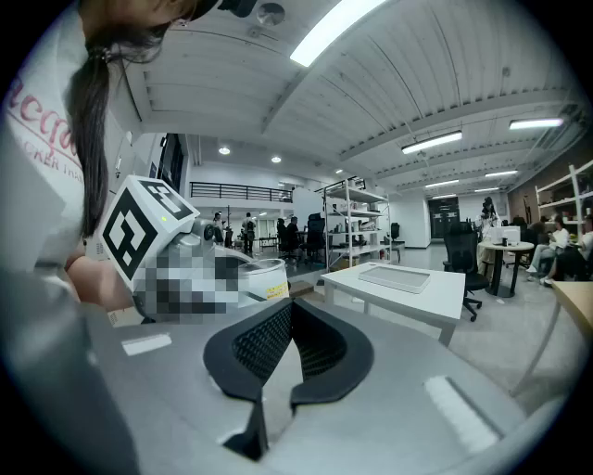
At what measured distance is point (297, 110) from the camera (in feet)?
4.736

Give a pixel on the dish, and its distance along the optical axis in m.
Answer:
(396, 276), 0.610 m

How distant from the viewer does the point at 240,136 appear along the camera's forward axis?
1.626 meters

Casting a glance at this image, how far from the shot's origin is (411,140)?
1.809 m

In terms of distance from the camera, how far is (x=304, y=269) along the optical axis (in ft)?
8.264

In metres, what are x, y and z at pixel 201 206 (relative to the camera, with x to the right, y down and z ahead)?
(-4.433, -1.354, 5.696)

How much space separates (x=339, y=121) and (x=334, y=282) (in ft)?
6.980

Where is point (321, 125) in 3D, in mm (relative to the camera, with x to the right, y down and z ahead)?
(354, -1626, 1747)

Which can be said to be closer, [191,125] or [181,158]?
[191,125]

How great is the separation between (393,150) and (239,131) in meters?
2.856

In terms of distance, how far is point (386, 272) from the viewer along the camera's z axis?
685 mm

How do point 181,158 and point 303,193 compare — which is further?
point 303,193

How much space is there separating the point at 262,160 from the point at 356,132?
5564 mm

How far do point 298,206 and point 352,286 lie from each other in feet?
23.844

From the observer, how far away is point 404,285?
47.6 centimetres

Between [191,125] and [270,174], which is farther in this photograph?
[270,174]

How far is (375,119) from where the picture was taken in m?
1.493

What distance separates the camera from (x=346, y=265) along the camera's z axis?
2074mm
